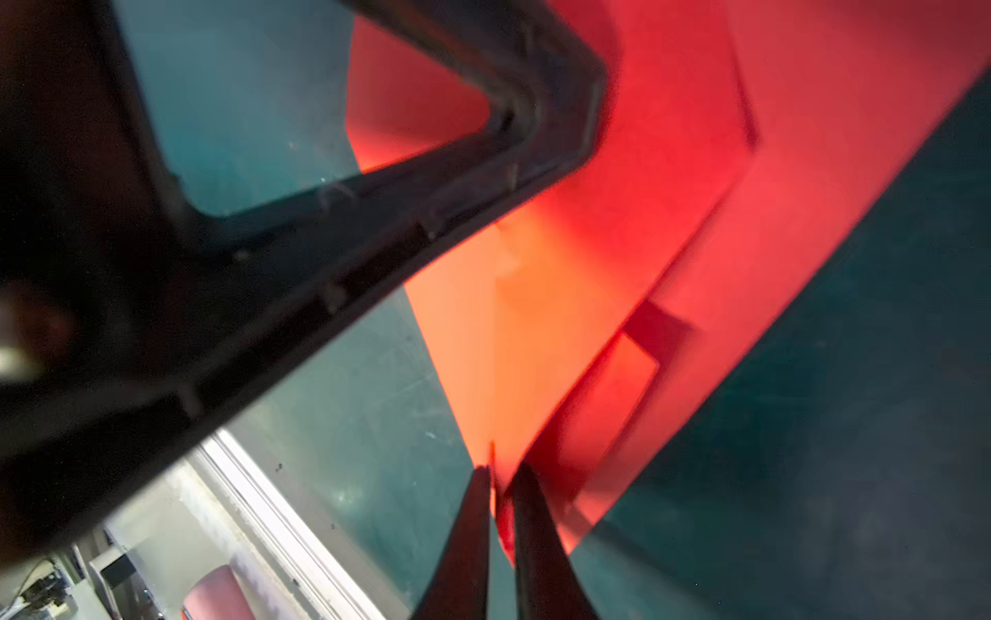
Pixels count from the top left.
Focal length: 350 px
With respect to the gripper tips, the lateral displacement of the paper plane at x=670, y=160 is 30 millimetres to the right.
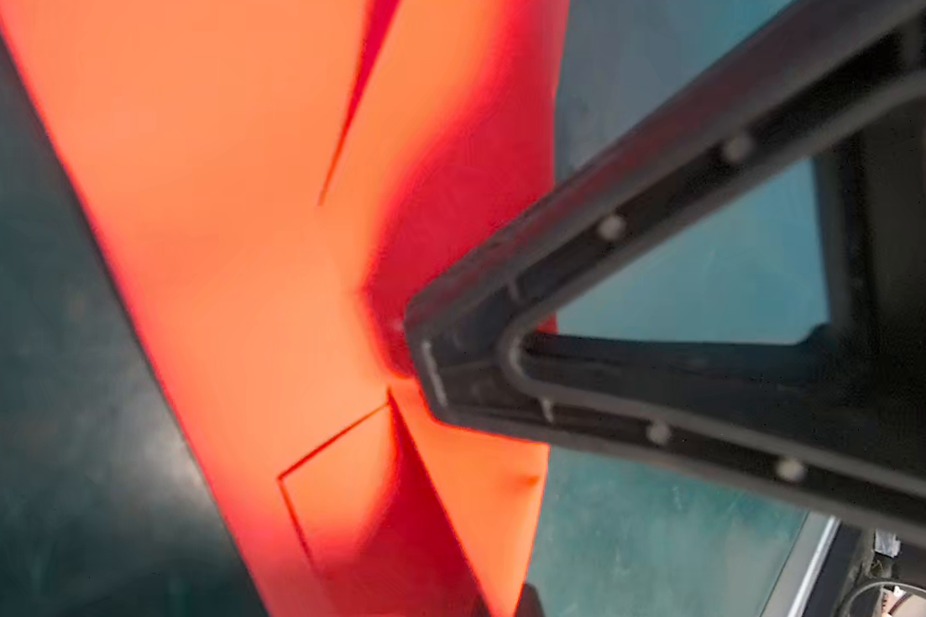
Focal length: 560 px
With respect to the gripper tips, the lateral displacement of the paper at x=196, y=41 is 33 millimetres to the left.
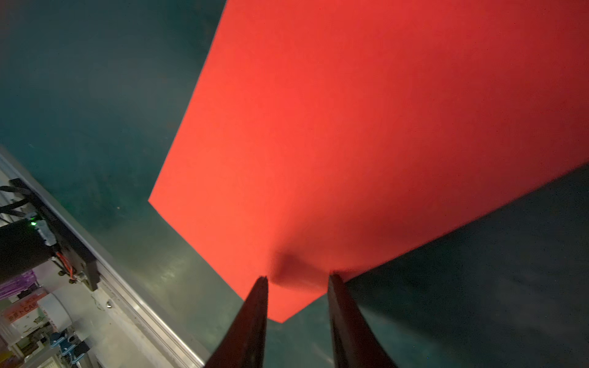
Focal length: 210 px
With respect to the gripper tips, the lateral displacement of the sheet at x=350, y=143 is 19 millimetres to the right.
